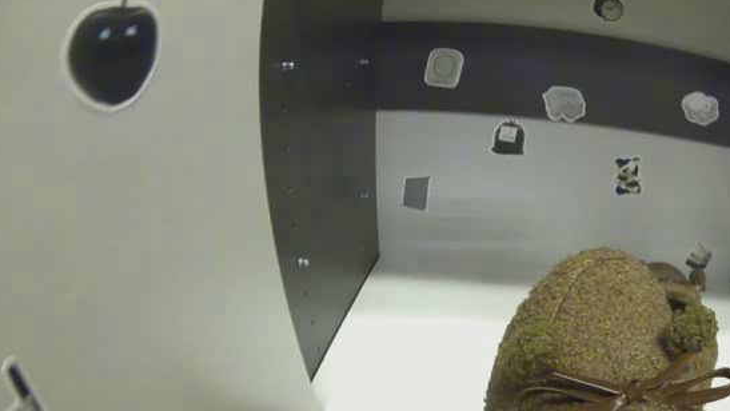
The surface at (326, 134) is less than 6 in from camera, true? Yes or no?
no
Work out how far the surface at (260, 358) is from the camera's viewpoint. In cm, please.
25.9 cm
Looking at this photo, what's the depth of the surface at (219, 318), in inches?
8.7 in
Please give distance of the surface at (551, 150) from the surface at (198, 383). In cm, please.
44.9 cm
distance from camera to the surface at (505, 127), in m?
0.476 m
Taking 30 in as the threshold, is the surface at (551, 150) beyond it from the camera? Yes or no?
no
